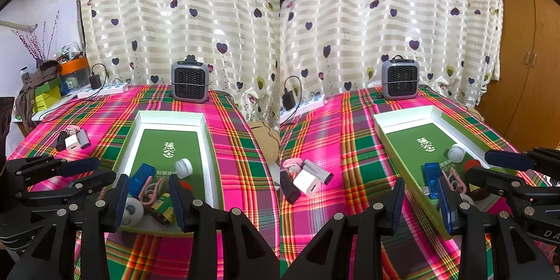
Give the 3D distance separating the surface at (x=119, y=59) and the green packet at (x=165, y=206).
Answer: 80.2 cm.
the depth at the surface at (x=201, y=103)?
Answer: 38.6 cm.
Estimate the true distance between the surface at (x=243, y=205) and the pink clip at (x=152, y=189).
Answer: 14.1 cm.
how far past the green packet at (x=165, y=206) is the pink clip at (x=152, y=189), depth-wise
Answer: 3.9 cm.
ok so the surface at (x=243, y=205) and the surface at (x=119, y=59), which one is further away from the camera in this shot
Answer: The surface at (x=119, y=59).
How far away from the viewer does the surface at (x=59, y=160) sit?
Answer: 14.2 cm.
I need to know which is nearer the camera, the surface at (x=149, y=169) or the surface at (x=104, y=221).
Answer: The surface at (x=104, y=221).
